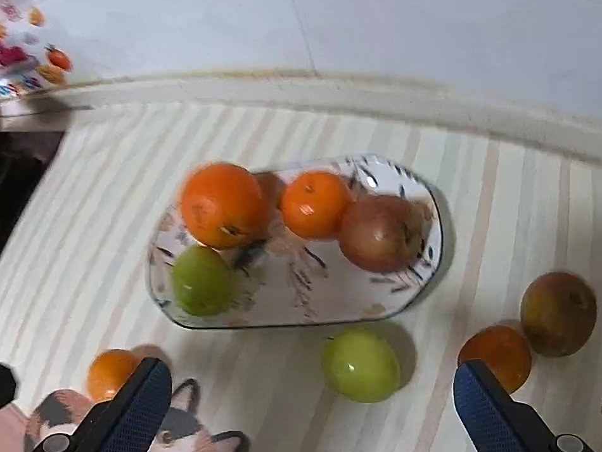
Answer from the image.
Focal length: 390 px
Planning a pinch grasp: is the green apple near x=360, y=366 narrower than the 3 cm finger gap?
[A] Yes
[B] No
Answer: B
Please identify which of the oval plate near x=433, y=230 and the small orange near x=499, y=354 is nearest the camera.
[A] the small orange
[B] the oval plate
Answer: A
how far is it the oval plate near x=433, y=230 to the small orange near x=499, y=354
[A] 8 cm
[B] 25 cm
[C] 12 cm
[D] 17 cm
Answer: C
Work out how far the green apple near x=360, y=366 is from the camera's viewpoint.
[A] 27 cm
[B] 13 cm
Answer: A
